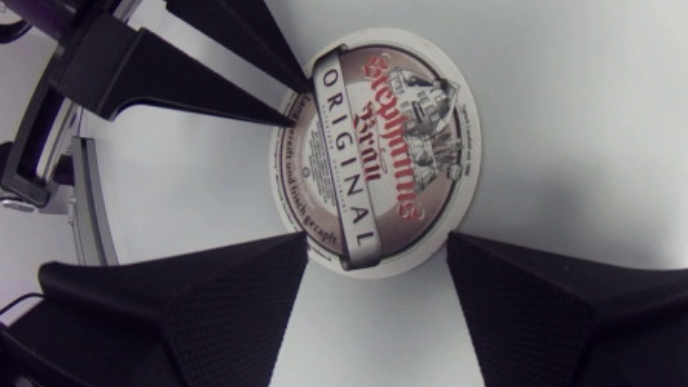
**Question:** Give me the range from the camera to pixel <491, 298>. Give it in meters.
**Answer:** The camera is 0.09 meters from pixel <491, 298>.

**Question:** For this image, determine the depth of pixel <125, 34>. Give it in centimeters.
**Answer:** It's about 9 centimeters away.

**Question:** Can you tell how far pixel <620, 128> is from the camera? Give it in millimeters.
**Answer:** About 81 millimeters.

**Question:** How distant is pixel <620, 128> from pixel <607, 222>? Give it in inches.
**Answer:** I get 1 inch.

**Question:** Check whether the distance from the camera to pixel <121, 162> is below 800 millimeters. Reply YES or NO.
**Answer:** YES

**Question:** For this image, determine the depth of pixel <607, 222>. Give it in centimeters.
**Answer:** Around 8 centimeters.

